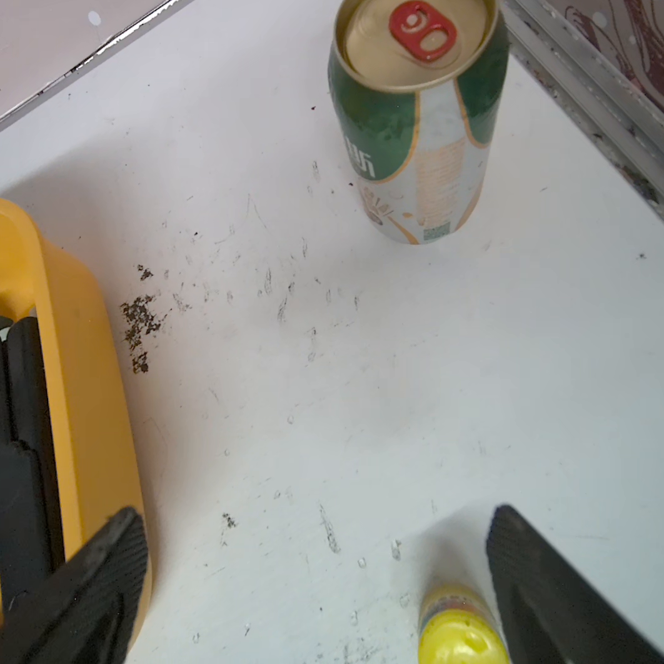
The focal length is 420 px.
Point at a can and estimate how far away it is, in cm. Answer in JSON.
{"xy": [417, 62], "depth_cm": 13.9}
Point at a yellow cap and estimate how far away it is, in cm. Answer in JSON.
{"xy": [459, 641], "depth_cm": 15.9}
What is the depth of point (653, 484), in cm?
18.6
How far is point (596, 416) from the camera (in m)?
0.20
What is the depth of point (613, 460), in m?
0.19
